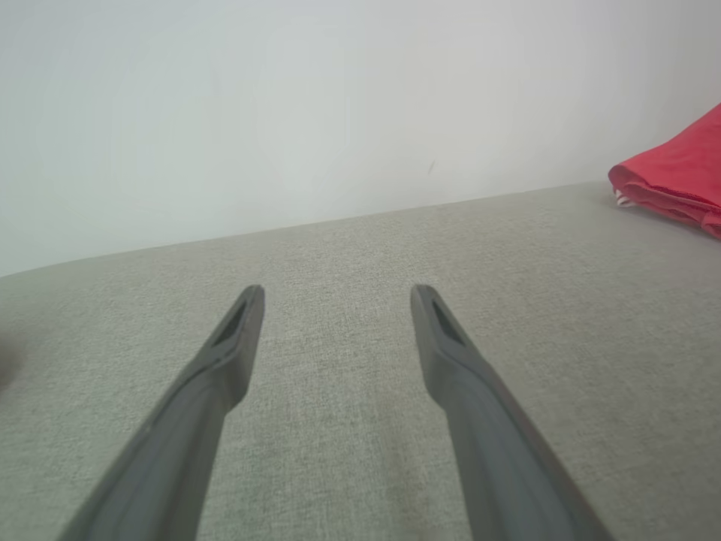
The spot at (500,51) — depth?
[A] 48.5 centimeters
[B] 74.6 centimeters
[A] 48.5 centimeters

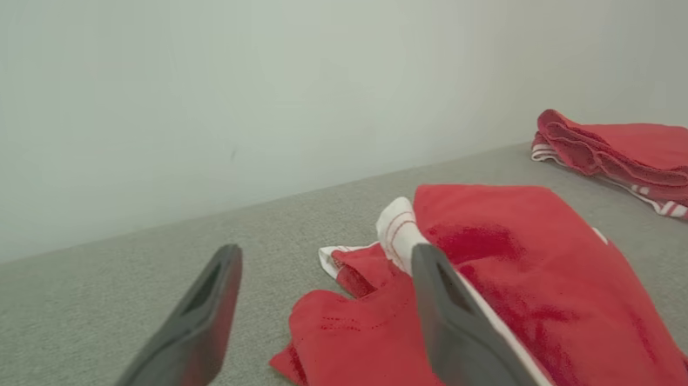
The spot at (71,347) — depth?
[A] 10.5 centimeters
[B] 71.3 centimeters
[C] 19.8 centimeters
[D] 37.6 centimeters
[C] 19.8 centimeters

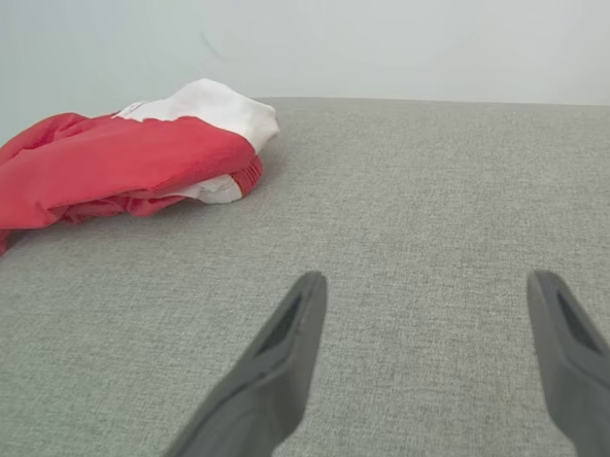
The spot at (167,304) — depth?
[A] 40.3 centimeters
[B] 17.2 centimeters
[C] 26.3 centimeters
[C] 26.3 centimeters

